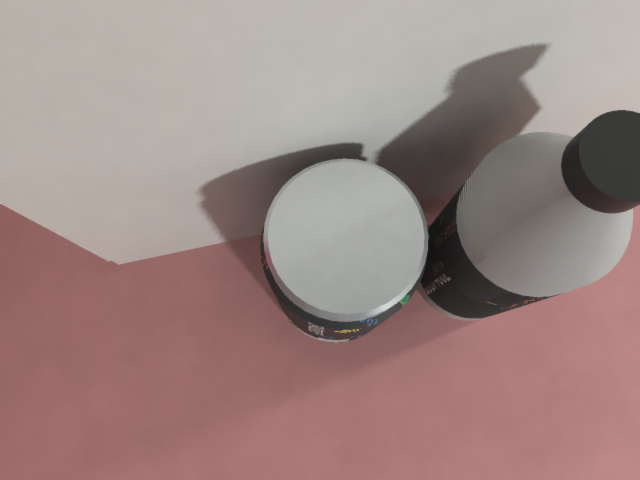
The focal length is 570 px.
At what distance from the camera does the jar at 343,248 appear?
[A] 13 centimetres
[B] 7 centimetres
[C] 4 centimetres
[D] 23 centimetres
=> [D]
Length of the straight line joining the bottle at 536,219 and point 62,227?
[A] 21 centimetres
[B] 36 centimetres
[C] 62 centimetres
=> [A]
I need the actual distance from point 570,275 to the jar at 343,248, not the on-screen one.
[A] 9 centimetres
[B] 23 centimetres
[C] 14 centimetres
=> [A]
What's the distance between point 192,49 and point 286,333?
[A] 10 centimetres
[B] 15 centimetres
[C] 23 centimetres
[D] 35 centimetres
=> [C]
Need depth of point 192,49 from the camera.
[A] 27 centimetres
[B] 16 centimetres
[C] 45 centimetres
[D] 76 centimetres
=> [B]
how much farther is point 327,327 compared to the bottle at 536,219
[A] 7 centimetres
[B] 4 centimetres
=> [B]
